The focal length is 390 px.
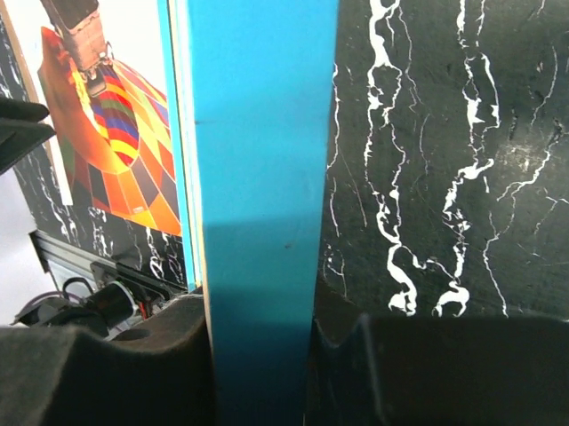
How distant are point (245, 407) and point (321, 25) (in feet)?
0.28

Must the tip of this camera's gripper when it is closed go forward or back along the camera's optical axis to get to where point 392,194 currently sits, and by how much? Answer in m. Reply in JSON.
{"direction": "forward", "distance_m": 0.141}

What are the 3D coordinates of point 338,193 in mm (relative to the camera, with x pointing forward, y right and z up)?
(319, 45, 16)

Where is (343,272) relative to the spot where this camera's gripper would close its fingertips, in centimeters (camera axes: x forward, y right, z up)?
(19.9, 6.0, -3.4)

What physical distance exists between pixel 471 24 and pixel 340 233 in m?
0.18

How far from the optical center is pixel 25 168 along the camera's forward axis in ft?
2.20

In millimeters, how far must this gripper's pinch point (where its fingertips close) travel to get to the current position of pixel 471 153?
171

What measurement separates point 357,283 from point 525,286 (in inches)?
5.16

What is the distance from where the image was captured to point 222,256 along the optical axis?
75 millimetres

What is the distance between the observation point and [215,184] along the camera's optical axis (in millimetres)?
69

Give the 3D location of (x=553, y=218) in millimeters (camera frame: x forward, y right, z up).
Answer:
(234, 166, -4)

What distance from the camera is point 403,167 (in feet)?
0.91

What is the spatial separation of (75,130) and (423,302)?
1.747 feet

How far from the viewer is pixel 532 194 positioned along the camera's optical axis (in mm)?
236

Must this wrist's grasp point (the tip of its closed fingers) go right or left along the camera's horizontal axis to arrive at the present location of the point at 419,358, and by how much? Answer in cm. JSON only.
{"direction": "right", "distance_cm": 1.9}

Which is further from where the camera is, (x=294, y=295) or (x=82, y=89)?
(x=82, y=89)

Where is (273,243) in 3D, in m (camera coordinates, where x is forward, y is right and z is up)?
(0.076, -0.002, -0.006)

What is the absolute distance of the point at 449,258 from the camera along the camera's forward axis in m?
0.28

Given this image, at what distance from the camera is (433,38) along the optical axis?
234mm

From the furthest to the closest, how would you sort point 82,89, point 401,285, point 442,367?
1. point 82,89
2. point 401,285
3. point 442,367

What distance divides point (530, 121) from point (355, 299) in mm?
203

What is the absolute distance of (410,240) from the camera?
0.30 m

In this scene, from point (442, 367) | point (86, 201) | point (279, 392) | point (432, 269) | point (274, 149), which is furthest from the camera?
point (86, 201)

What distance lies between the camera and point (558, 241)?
0.24 metres

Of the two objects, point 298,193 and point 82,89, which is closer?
point 298,193

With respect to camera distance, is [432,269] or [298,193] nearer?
[298,193]
